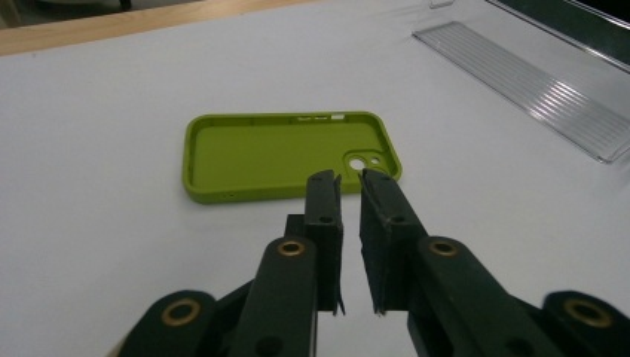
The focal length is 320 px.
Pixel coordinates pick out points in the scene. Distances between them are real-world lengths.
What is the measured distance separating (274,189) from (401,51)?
0.838 feet

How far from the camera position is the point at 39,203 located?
20.2 cm

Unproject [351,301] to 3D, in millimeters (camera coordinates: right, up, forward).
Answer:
(20, -70, 184)

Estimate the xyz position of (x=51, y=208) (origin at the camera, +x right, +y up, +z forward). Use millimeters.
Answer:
(-166, -19, 200)

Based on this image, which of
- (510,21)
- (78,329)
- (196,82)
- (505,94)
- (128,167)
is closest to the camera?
(78,329)

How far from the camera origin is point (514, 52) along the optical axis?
405 millimetres

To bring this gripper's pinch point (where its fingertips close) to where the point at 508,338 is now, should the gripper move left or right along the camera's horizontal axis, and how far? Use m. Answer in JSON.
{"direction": "right", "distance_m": 0.017}

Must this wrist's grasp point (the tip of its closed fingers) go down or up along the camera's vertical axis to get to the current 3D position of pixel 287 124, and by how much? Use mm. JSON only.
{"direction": "up", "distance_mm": 53}

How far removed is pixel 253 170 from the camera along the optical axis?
0.236m

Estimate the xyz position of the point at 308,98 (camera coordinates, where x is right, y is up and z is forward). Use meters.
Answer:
(-0.007, 0.074, 0.299)

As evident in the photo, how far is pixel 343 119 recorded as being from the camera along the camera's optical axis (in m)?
0.277

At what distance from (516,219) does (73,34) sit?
475 millimetres

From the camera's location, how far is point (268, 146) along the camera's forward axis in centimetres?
25.2

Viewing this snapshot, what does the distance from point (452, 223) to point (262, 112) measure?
0.177 metres

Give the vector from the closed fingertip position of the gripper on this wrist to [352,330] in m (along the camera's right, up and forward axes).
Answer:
(0.010, -0.075, 0.060)

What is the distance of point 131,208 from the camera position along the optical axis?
206mm

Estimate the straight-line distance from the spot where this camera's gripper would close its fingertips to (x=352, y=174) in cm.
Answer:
13.2

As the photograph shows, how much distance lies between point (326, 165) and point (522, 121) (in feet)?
0.692

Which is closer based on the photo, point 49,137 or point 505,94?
point 49,137

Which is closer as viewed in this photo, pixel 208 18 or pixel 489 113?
pixel 489 113

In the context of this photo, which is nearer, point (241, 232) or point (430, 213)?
point (241, 232)

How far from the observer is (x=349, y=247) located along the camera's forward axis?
8.08 inches

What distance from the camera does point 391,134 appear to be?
0.916ft

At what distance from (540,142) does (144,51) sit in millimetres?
390

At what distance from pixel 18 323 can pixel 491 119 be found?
1.223 ft

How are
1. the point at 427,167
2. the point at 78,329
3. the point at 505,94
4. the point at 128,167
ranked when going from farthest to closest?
the point at 505,94
the point at 427,167
the point at 128,167
the point at 78,329

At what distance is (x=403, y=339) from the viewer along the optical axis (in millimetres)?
174
